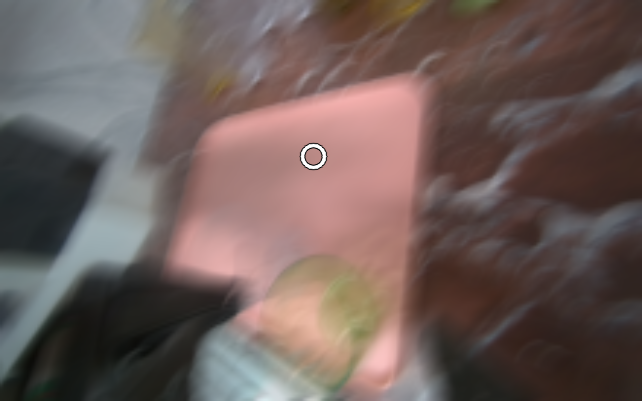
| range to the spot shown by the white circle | 28.1 cm |
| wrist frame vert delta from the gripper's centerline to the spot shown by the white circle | up by 0.8 cm |
